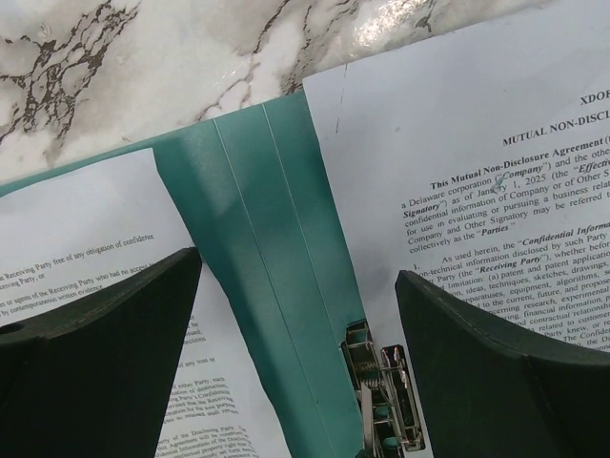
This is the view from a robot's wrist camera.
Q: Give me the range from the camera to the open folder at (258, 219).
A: Around 16 cm.
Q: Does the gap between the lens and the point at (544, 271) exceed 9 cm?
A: Yes.
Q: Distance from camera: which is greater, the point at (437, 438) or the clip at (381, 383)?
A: The clip at (381, 383).
